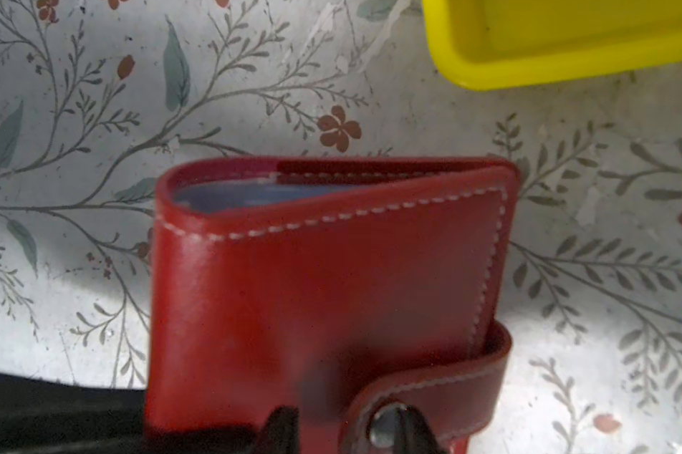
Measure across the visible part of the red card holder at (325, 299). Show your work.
Physical size ≈ 7.5 cm
Opposite edges: (149, 364), (501, 381)
Size in pixels = √((501 - 149)² + (381 - 364)²) = 352 px
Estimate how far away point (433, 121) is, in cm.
14.6
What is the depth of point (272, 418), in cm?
8.8
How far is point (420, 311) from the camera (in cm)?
9.7
